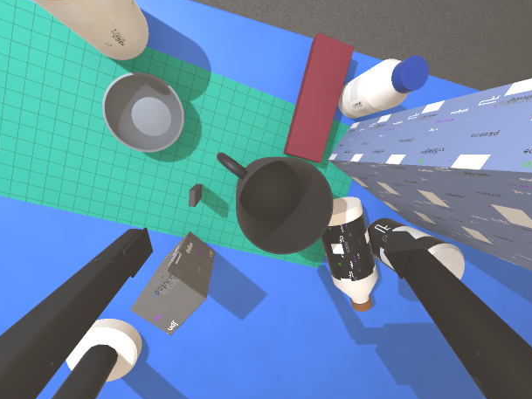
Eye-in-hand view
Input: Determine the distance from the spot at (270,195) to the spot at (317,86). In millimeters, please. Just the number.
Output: 152
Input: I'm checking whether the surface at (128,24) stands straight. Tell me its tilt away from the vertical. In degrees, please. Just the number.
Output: 0
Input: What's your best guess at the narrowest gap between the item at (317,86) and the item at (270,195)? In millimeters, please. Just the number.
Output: 8
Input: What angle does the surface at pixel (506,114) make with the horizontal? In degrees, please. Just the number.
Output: 90
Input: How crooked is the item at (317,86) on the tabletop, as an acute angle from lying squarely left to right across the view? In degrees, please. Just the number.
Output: 76
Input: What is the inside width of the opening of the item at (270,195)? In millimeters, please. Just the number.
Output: 91
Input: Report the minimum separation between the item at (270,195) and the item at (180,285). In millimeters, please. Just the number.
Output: 70
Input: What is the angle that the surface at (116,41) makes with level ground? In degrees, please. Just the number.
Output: 90
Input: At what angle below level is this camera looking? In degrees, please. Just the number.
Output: 77
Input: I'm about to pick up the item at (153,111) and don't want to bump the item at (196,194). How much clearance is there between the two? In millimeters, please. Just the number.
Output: 54
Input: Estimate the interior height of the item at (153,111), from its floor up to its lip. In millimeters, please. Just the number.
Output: 25
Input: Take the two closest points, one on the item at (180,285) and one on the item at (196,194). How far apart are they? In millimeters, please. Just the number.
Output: 49
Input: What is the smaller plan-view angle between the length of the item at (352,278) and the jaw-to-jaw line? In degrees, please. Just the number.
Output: 71
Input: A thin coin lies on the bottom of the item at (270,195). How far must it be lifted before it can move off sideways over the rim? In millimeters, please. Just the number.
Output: 112
